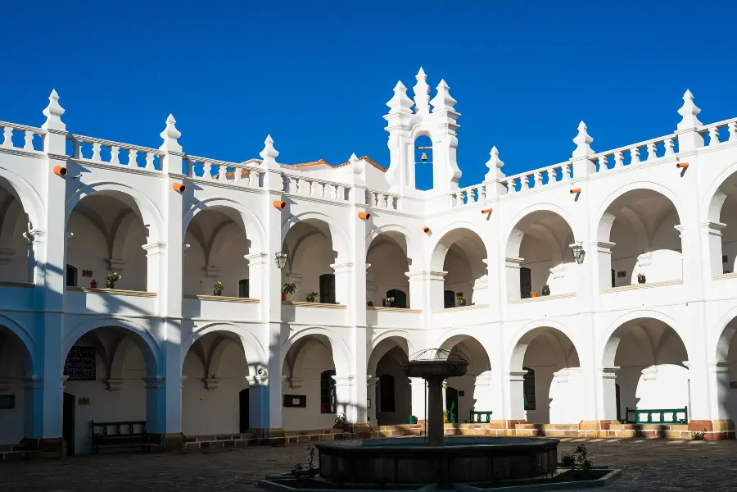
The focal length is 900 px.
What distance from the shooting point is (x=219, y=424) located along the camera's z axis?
29.1 metres

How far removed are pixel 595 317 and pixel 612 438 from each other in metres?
3.39

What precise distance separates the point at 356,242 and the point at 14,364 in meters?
10.7

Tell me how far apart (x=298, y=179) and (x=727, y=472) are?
16.7 meters

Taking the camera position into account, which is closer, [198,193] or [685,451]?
[685,451]

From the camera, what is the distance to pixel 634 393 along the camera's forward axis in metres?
28.1

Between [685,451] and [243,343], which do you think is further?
[243,343]

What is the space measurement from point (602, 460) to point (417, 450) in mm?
6029

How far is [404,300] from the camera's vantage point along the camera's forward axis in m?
33.5

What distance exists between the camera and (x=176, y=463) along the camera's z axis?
19.3m

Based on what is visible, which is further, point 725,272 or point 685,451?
point 725,272

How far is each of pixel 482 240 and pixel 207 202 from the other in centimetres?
930

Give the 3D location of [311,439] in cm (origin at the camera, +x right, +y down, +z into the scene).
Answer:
(-172, 583, 2722)

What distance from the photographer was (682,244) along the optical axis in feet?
77.4

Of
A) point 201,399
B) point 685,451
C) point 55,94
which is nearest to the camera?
point 685,451

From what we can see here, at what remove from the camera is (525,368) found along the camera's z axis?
1216 inches

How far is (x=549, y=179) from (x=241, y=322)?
10154mm

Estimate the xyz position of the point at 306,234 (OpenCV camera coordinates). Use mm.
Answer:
(-2108, -377, 30672)

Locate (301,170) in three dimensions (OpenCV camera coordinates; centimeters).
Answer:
(-261, -294, 3525)

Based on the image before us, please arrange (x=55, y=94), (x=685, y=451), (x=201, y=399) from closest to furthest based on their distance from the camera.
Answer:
(x=685, y=451) < (x=55, y=94) < (x=201, y=399)

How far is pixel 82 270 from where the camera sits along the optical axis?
87.5 feet

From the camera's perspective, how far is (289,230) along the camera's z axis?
2911 cm

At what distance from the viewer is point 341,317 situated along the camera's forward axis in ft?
92.7
